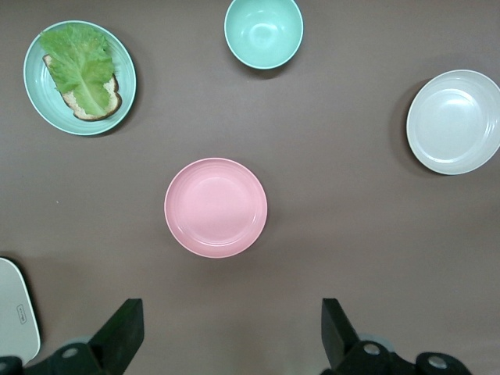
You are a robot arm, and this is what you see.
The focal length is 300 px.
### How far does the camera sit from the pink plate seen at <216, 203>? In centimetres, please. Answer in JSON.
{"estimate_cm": 60.5}

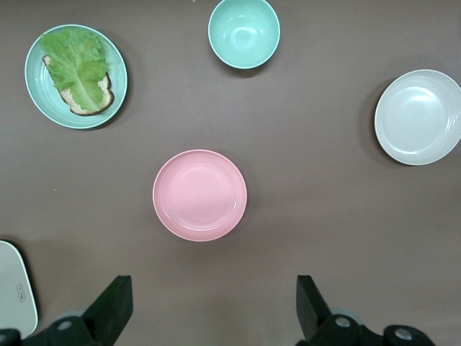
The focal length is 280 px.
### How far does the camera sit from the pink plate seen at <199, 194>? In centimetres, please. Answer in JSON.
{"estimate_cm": 60.9}

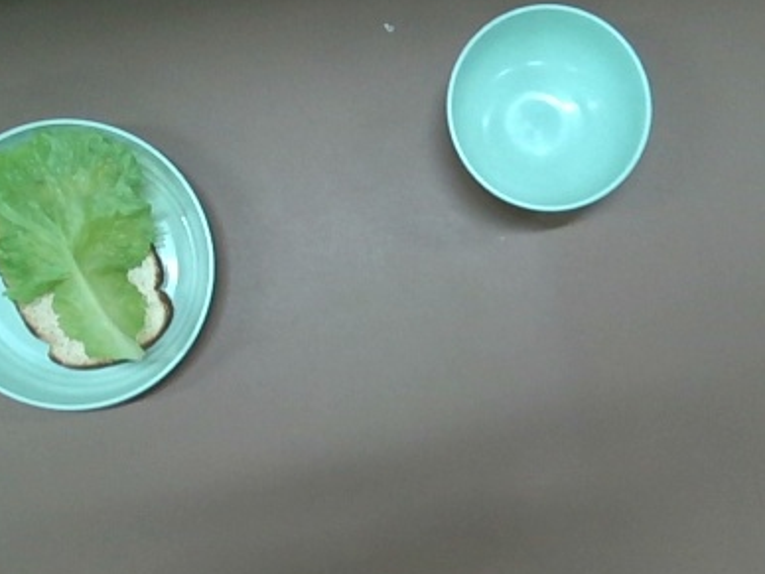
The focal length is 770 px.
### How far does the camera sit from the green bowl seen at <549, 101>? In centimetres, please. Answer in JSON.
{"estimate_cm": 53.9}

